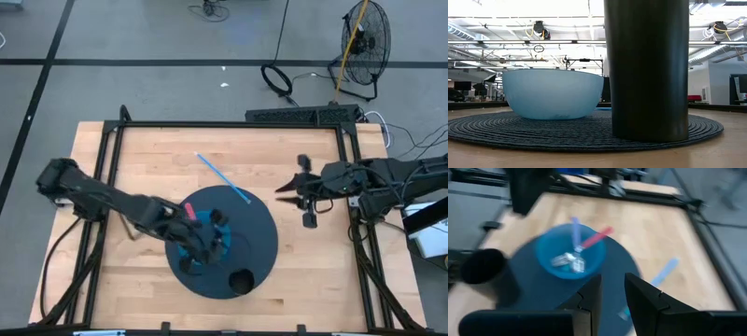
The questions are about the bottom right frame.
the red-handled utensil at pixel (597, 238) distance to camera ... 0.410 metres
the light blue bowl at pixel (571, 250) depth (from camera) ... 0.451 metres
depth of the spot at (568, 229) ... 0.439 metres
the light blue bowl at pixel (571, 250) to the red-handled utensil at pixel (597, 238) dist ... 0.093 metres
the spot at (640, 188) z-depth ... 0.723 metres
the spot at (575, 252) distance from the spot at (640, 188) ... 0.503 metres
